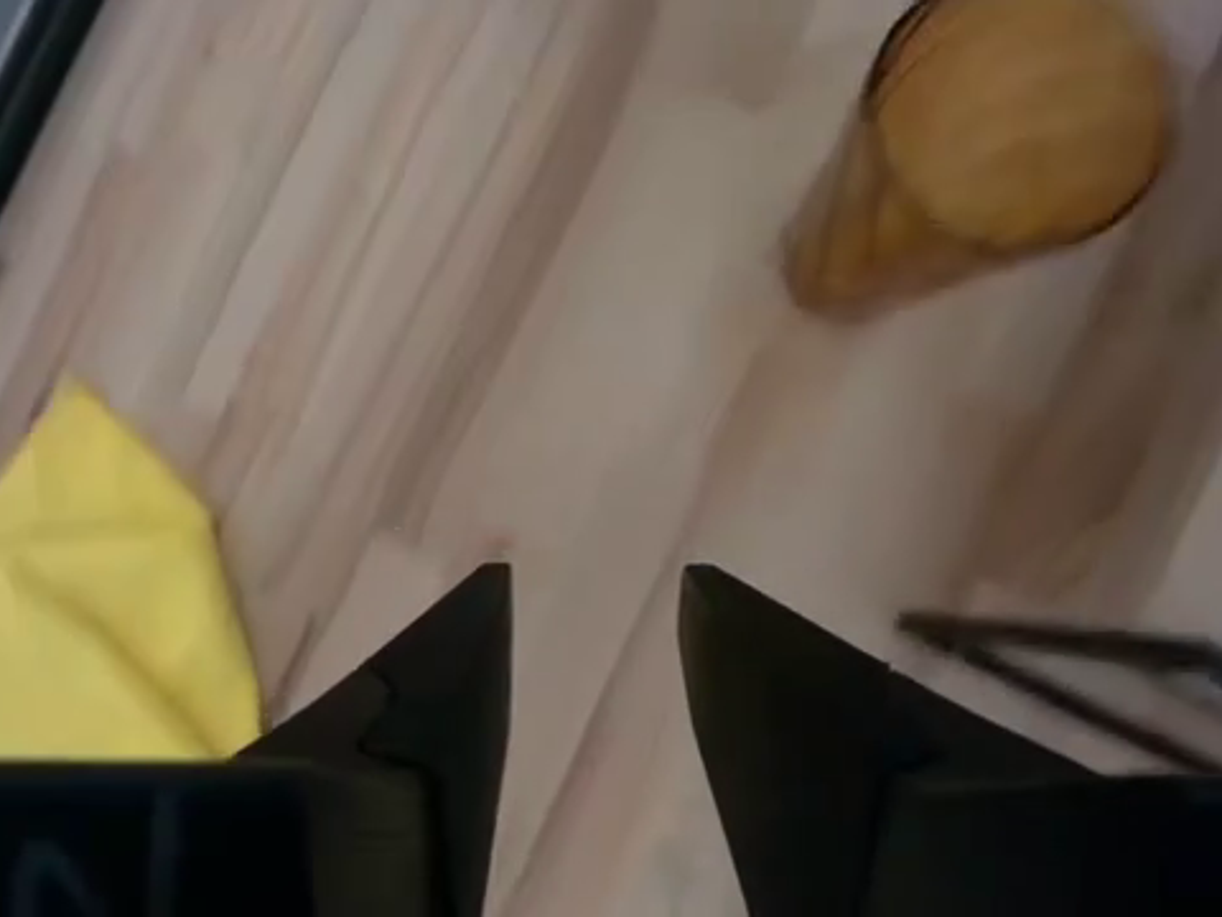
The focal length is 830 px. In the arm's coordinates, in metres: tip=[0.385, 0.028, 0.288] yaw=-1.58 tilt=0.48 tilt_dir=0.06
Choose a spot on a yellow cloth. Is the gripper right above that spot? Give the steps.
Yellow cloth: pixel (54, 648)
Spot straight below the gripper: (569, 583)
Gap right in the picture ~ -0.249 m
Gap up in the picture ~ -0.029 m
Picture right, in the arm's axes = (cos(yaw), sin(yaw)) = (cos(-1.58), sin(-1.58)) = (-0.009, -1.000)
Picture up, in the arm's axes = (-sin(yaw), cos(yaw)) = (1.000, -0.009)
Move = gap right * picture right + gap up * picture up = -0.249 * (-0.009, -1.000) + (-0.029) * (1.000, -0.009) = (-0.027, 0.249) m
Goal = tip + move = (0.385, 0.028) + (-0.027, 0.249) = (0.358, 0.277) m
Length of the move = sqrt((-0.027)**2 + 0.249**2) = 0.250 m
Lined up (within 0.02 m)? 0.250 >= 0.02, so no
